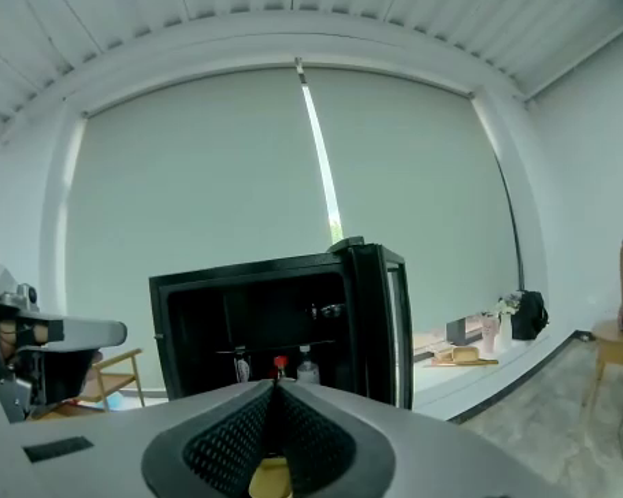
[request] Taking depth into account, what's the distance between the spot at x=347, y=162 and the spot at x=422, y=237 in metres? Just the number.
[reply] 0.67
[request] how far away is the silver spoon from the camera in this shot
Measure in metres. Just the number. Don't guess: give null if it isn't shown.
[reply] null
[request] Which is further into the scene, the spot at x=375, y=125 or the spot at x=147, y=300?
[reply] spot at x=375, y=125
